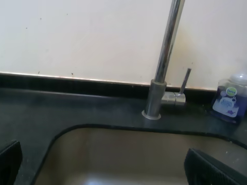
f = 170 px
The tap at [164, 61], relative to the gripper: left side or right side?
Right.
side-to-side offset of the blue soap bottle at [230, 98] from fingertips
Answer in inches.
Right 11.8 inches.
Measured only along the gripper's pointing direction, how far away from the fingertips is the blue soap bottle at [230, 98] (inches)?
11.2 inches.
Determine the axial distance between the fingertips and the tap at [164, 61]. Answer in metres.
0.280 metres.
